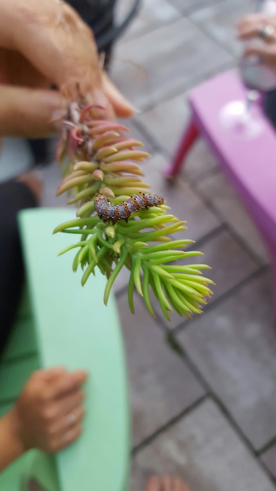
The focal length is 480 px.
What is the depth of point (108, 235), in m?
0.20
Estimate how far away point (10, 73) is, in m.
0.26
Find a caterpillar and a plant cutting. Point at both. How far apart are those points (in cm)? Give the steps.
Caterpillar: pixel (124, 206), depth ≈ 19.8 cm
Plant cutting: pixel (122, 217), depth ≈ 19.8 cm
Difference in the image plane ≈ 0.4 cm
Depth difference = 19.8 - 19.8 = 0.0 cm
Straight-line distance = sqrt(difference in the image plane^2 + depth difference^2) = sqrt(0.4^2 + 0.0^2) = 0.4 cm
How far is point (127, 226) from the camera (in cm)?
20.1
